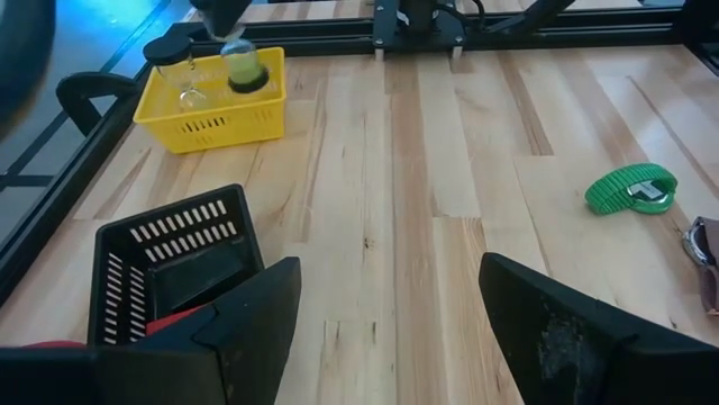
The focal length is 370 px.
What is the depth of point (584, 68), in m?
0.466
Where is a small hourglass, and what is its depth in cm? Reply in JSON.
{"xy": [165, 51], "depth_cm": 35.4}
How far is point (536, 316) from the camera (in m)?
0.078
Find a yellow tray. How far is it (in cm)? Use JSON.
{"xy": [243, 117], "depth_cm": 37.9}
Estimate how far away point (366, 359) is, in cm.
25.6
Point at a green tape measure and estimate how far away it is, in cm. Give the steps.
Location: (637, 187)
Edges: (587, 189), (675, 187)
Size in pixels = sqrt((675 - 587)^2 + (189 - 187)^2) = 88 px
Actual size ≈ 7.8 cm
Depth = focal length * actual size / size in pixels = 370 * 7.8 / 88 = 32.8 cm
